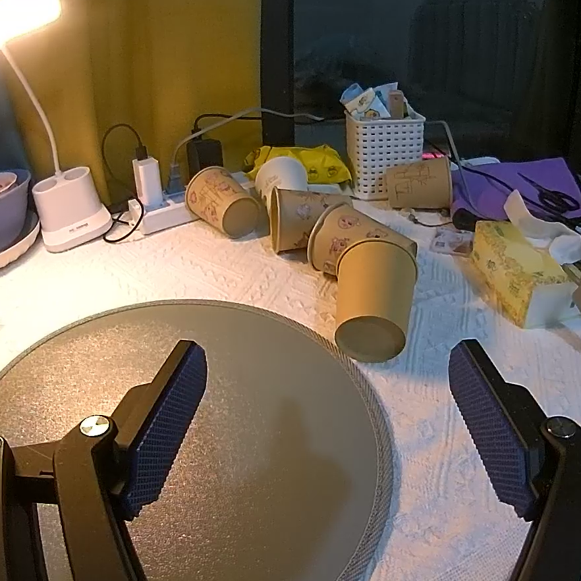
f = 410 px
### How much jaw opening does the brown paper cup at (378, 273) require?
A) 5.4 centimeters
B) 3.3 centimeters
A

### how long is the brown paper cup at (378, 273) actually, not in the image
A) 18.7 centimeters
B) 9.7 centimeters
B

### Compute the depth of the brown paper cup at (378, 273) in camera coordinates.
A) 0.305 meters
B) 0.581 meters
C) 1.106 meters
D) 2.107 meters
A

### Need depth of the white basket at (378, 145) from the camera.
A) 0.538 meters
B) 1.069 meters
A

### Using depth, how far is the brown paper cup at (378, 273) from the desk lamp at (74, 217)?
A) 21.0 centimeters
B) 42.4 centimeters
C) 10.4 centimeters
B

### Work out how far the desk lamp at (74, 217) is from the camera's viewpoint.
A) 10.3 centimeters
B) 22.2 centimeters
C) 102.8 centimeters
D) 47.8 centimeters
D

